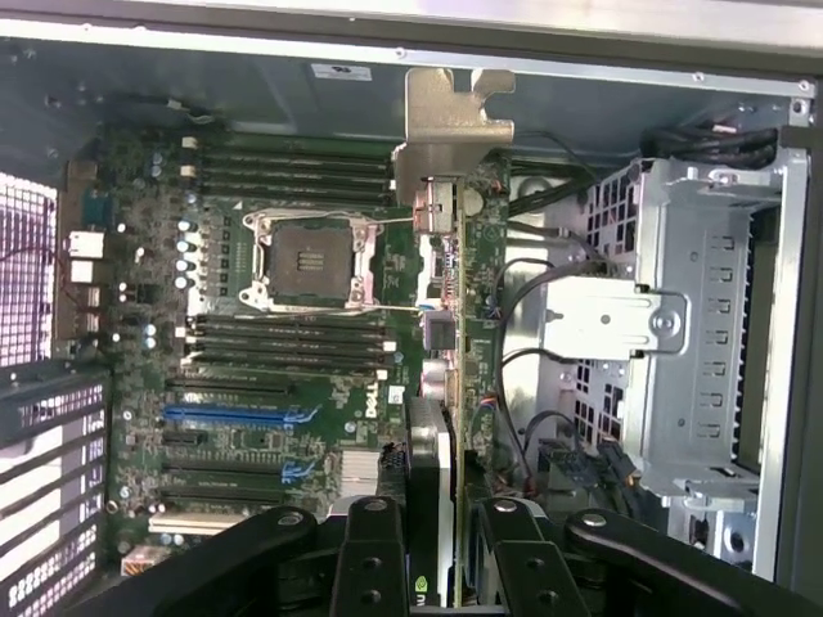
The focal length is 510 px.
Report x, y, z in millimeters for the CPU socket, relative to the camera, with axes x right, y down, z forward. -71, -42, 371
